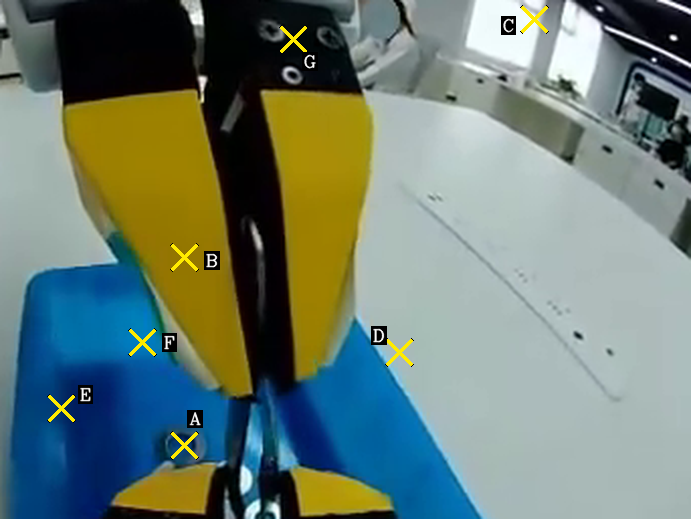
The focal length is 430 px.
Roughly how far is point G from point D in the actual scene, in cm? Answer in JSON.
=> {"result_cm": 18.8}
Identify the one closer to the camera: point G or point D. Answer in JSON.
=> {"result": "point G"}
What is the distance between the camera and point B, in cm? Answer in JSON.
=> {"result_cm": 5.7}
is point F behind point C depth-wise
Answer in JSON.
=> {"result": false}
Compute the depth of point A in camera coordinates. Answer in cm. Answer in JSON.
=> {"result_cm": 14.7}
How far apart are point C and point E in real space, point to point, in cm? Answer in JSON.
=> {"result_cm": 625.8}
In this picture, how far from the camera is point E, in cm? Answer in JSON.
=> {"result_cm": 13.4}
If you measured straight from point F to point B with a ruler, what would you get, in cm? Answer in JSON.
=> {"result_cm": 13.3}
